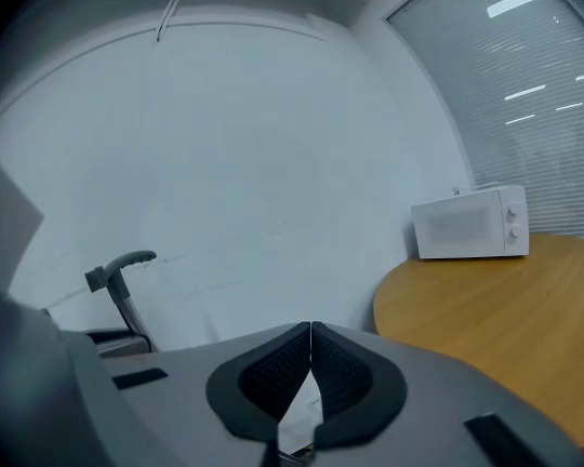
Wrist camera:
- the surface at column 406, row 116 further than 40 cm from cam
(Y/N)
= Y
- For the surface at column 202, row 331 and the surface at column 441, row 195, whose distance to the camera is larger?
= surface at column 441, row 195
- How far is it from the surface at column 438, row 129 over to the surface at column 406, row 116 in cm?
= 23.2
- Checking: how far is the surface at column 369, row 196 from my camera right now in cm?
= 60.9
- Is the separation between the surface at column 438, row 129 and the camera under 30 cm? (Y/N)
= N
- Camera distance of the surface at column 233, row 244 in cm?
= 42.5
